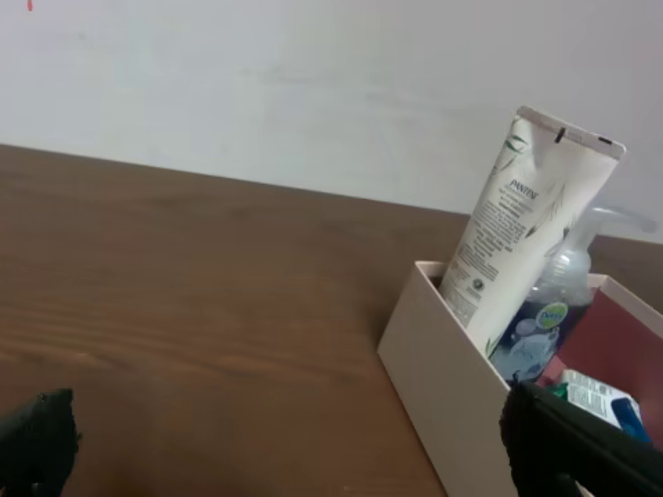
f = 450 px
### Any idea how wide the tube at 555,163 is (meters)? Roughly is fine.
Approx. 0.05 meters.

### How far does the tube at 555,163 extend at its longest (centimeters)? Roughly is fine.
Approx. 13 centimeters.

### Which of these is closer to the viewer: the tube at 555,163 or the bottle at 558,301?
The tube.

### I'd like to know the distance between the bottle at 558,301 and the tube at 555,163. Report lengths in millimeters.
Approx. 115 millimeters.

